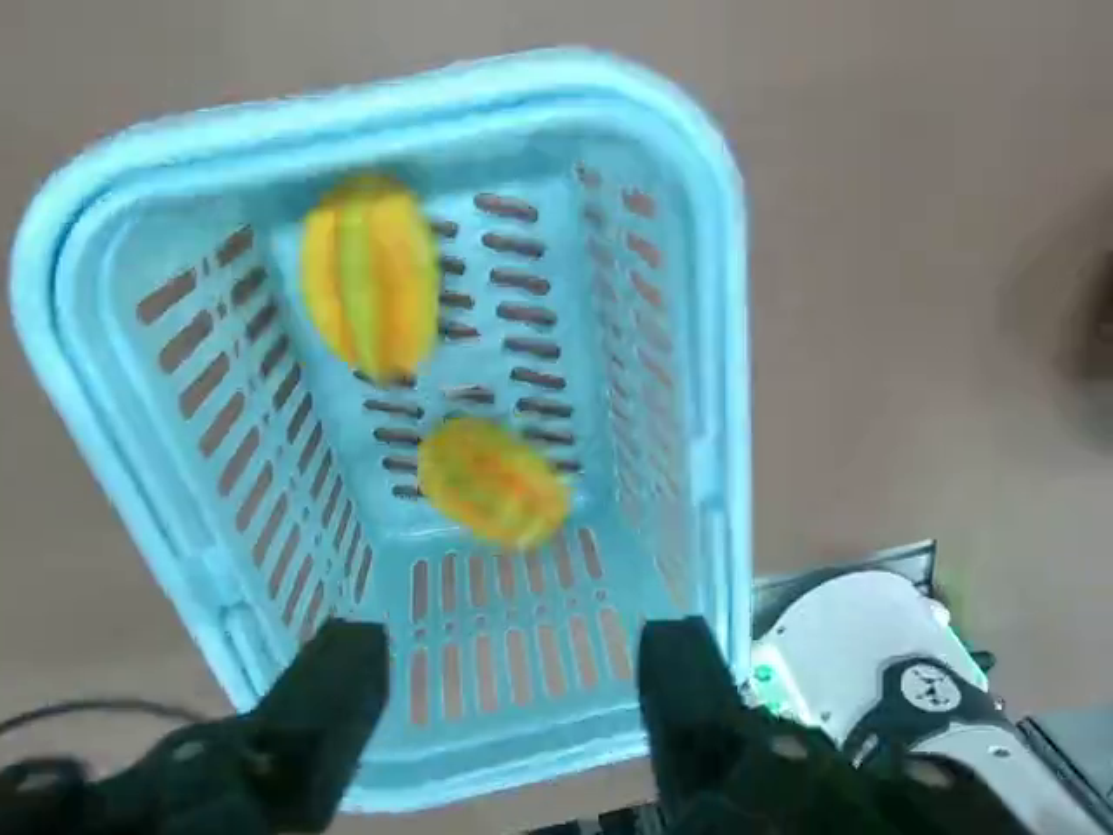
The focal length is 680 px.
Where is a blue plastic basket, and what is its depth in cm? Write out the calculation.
Position in the image: (696, 242)
Endpoints: (109, 497), (750, 380)
Span in pixels = √((750 - 109)² + (497 - 380)²) = 652 px
True span ≈ 23.8 cm
Distance from the camera = focal length × true span / span in pixels = 680 × 23.8 / 652 = 24.8 cm
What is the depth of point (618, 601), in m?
0.417
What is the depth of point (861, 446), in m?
0.509
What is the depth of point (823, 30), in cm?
36.8
